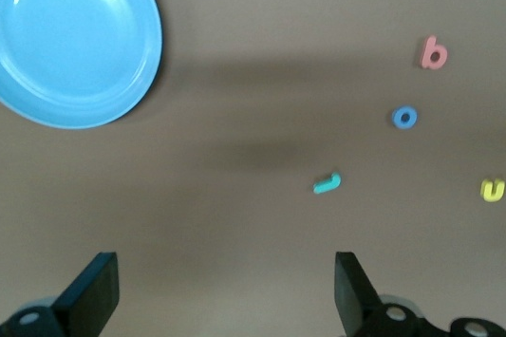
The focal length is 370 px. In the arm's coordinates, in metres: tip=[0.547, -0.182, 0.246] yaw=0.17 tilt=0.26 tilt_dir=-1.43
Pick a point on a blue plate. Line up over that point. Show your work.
Blue plate: at (56, 14)
Going straight down, the gripper lands at: (242, 99)
Gap right in the picture: about -0.182 m
Gap up in the picture: about 0.094 m
Picture right, in the arm's axes = (cos(yaw), sin(yaw)) = (cos(0.17), sin(0.17)) = (0.986, 0.169)
Picture up, in the arm's axes = (-sin(yaw), cos(yaw)) = (-0.169, 0.986)
Move = gap right * picture right + gap up * picture up = -0.182 * (0.986, 0.169) + 0.094 * (-0.169, 0.986) = (-0.195, 0.062) m
New position = tip + move = (0.547, -0.182) + (-0.195, 0.062) = (0.352, -0.120) m
Length of the move = sqrt((-0.195)^2 + 0.062^2) = 0.205 m
Lined up already (within 0.02 m)? 0.205 >= 0.02, so no
